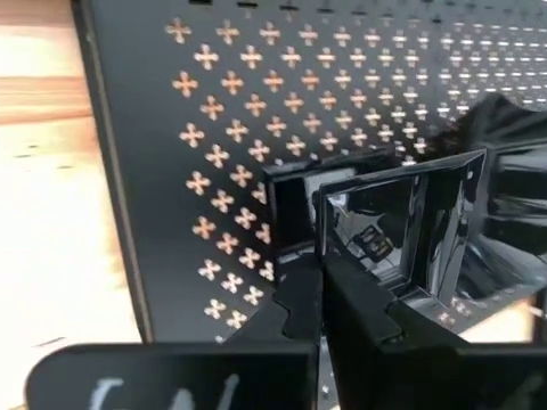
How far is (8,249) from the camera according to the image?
21.7cm

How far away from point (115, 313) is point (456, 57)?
0.844ft

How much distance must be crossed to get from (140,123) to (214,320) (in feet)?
0.24

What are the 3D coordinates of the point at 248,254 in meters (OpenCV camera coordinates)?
(-0.009, 0.019, 0.141)

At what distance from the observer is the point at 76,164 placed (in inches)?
8.87

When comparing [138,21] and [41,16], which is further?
[41,16]

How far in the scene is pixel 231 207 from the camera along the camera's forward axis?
13.3 cm

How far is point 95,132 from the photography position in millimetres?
227

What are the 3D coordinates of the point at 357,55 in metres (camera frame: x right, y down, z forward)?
(0.034, -0.060, 0.147)

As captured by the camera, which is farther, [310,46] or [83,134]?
[83,134]

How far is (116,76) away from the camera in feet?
0.35

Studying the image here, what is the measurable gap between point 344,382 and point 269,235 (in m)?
0.07

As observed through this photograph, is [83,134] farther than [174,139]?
Yes

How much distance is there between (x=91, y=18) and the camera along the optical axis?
0.10m

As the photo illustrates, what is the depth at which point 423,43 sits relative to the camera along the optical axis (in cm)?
16.4

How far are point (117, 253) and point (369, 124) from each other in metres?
0.18

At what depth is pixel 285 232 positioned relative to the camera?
0.14m

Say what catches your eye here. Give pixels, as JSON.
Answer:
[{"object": "square plate", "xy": [411, 228]}]
